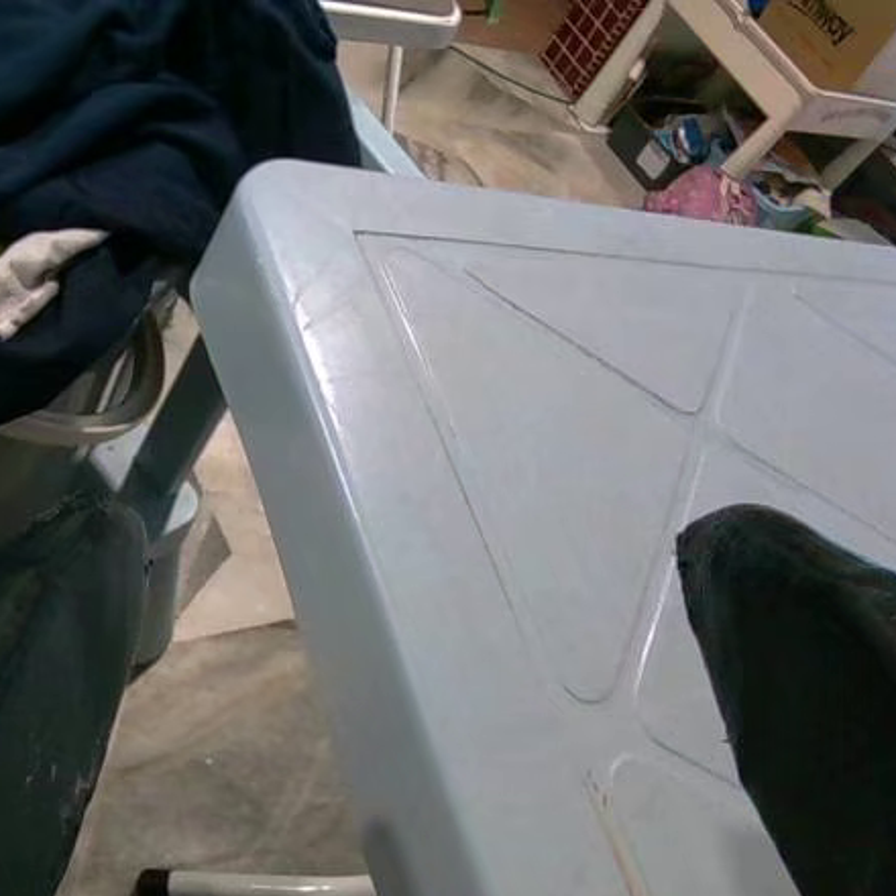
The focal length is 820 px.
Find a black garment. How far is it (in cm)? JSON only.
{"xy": [862, 707], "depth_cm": 6.9}
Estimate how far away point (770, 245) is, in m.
0.33
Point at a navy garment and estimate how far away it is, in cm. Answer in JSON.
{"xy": [1, 121], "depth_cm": 37.9}
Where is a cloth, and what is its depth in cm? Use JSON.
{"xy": [1, 296], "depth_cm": 34.6}
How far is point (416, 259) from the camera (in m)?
0.23
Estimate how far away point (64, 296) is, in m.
0.37
